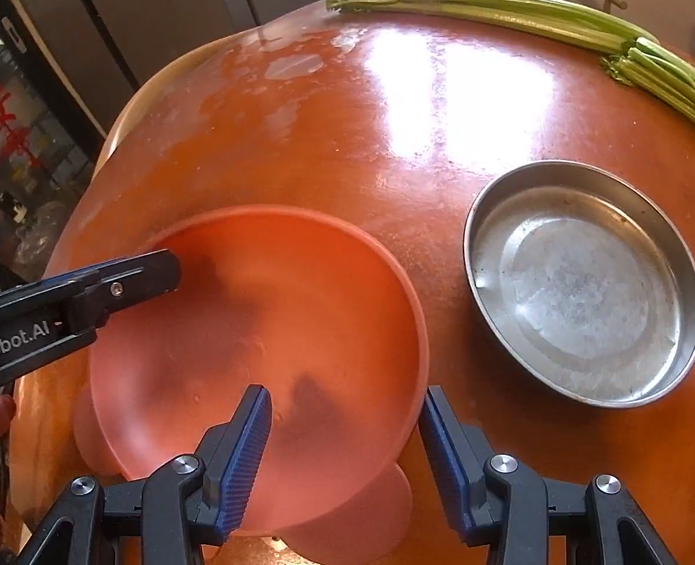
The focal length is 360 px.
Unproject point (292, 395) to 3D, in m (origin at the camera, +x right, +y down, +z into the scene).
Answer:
(-0.023, 0.047, 0.146)

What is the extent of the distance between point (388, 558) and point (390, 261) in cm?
12.2

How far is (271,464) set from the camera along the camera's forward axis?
13.2cm

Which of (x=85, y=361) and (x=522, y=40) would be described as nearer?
(x=85, y=361)

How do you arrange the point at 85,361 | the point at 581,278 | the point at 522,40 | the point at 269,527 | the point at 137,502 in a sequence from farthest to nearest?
the point at 522,40 → the point at 85,361 → the point at 581,278 → the point at 269,527 → the point at 137,502

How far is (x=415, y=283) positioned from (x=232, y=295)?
8.8 centimetres

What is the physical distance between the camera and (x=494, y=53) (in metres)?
0.282

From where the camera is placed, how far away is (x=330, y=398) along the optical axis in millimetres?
141

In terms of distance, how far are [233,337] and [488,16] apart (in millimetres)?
423

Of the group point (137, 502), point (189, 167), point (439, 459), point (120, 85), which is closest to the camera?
point (137, 502)

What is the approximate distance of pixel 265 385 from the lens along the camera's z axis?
0.491 ft

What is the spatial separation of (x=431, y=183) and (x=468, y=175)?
0.080 ft

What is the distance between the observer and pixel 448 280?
0.173 m

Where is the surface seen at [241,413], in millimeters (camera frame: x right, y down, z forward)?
(-31, 38, 97)

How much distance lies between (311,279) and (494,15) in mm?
388

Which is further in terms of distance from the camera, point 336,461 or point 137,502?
point 336,461

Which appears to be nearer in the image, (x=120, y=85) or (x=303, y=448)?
(x=303, y=448)

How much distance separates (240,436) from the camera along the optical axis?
0.286 ft

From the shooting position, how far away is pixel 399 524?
0.099 m

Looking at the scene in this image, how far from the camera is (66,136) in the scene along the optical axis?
1201 millimetres

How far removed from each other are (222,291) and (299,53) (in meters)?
0.302

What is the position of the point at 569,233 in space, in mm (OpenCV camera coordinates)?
(122, -28, 172)

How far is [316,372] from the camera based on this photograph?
147 millimetres
